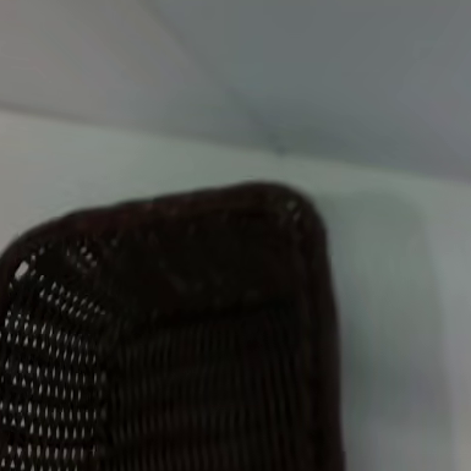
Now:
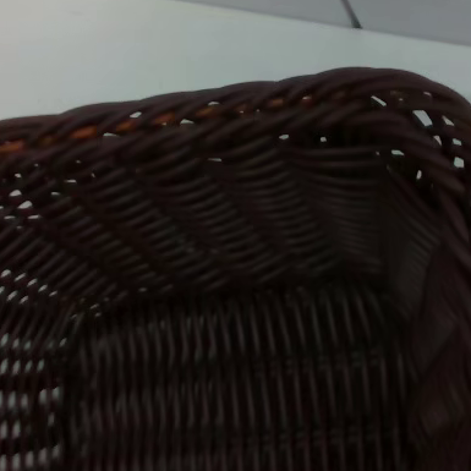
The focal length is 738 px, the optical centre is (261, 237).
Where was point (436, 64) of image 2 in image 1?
[328, 172]
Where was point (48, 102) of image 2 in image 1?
[92, 200]
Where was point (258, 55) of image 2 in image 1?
[225, 168]
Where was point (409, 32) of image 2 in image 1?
[313, 153]
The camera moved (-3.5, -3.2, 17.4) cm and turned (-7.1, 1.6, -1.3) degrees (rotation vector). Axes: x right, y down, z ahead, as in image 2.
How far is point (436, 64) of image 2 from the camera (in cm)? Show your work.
Same point in image 1: (328, 172)
Lens distortion: small
Without the rotation = (328, 172) rotated by (7.1, -1.6, 1.3) degrees = (311, 80)
Shift in x = 311 − 436 = -125 px
Pixels from centre = 311 − 261 = 50 px
Depth = (focal length × move right − pixels from centre × move ahead) ÷ shift = (738 × (-3.5) − 50 × 17.4) ÷ (-125) = (-2583 − 870) ÷ (-125) = -3453 ÷ (-125) = 27.6 cm
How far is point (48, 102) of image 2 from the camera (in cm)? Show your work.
Same point in image 1: (92, 200)
Lens distortion: small
Without the rotation = (92, 200) rotated by (7.1, -1.6, 1.3) degrees = (69, 103)
Shift in x = 69 − 48 = 21 px
Pixels from centre = 69 − 261 = -192 px
Depth = (focal length × move right − pixels from centre × move ahead) ÷ shift = (738 × (-3.5) − (-192) × 17.4) ÷ 21 = (-2583 − (-3340.8)) ÷ 21 = 757.8 ÷ 21 = 36.1 cm
